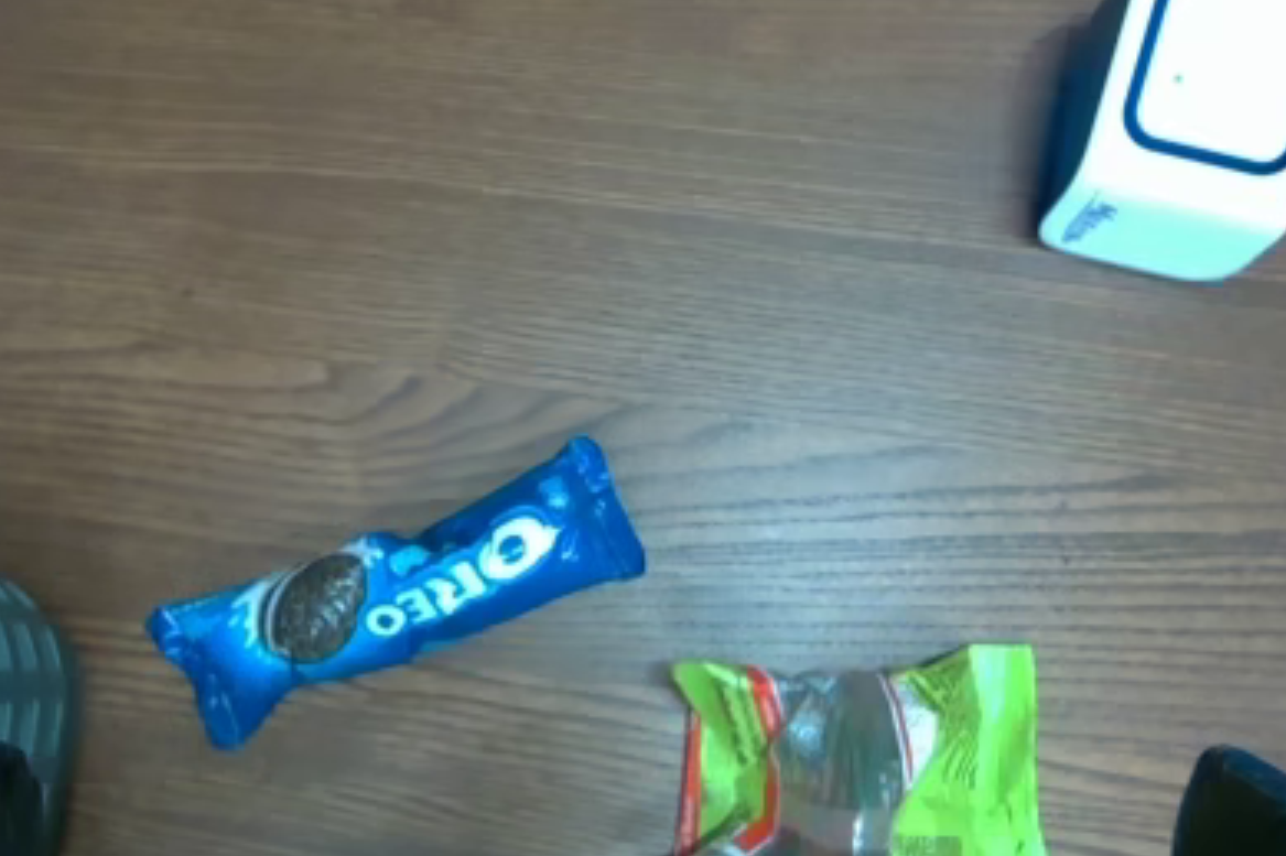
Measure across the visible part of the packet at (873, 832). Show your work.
Actual size: about 14.4 cm
Edge pixels: (679, 832), (1039, 832)
Size in pixels = 1039 - 679 = 360 px
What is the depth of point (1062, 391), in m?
0.472
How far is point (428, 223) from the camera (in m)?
0.485
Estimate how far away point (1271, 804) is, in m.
0.080
